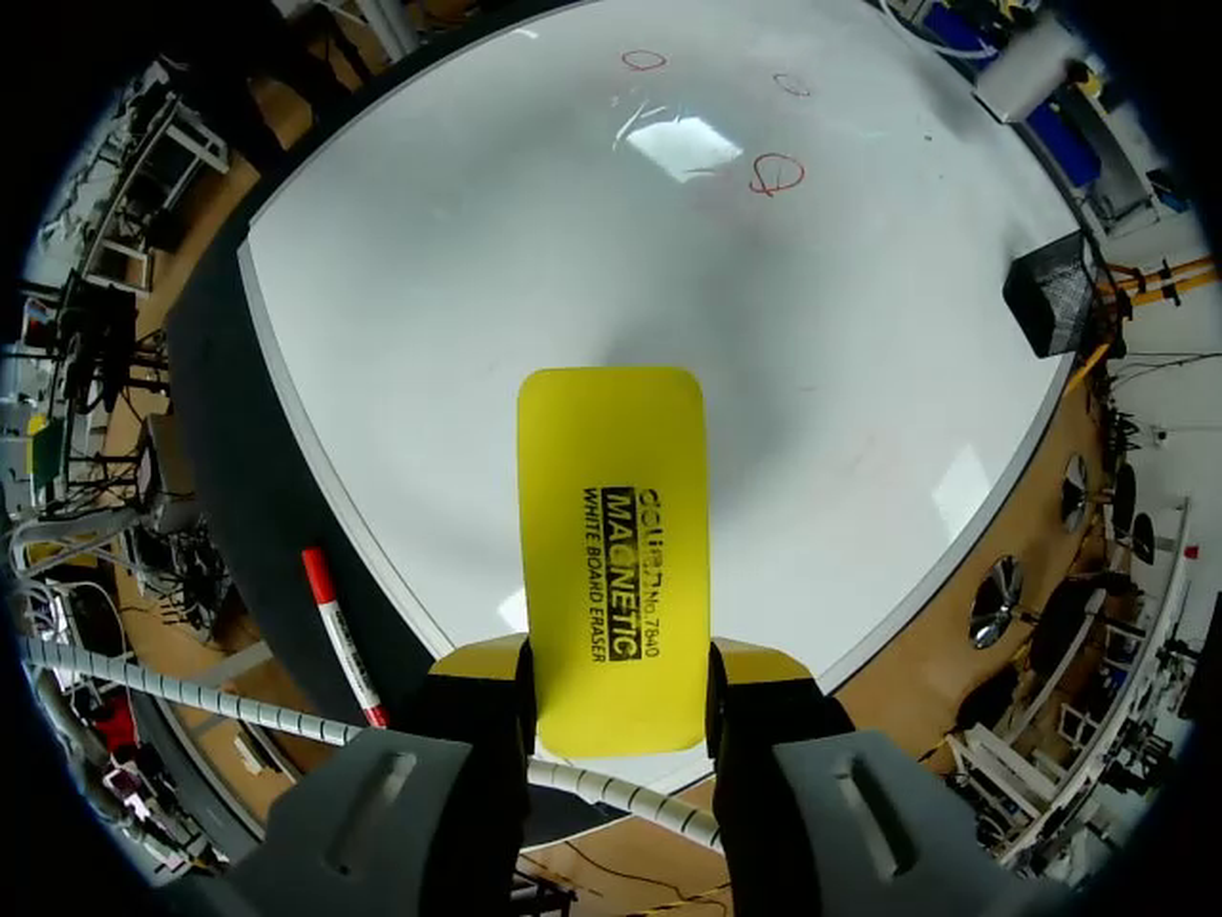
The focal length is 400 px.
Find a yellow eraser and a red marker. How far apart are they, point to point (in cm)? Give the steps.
Yellow eraser: at (613, 463), depth ≈ 9.3 cm
Red marker: at (316, 564), depth ≈ 20.1 cm
Gap across the image ≈ 20.7 cm
Depth gap = 20.1 − 9.3 = 10.8 cm
Distance = √(gap across the image² + depth gap²) = √(20.7² + 10.8²) = 23.3 cm
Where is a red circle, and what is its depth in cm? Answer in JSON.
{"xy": [766, 190], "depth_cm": 19.4}
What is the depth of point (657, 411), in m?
0.095
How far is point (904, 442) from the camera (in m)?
0.197
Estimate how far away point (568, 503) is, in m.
0.091
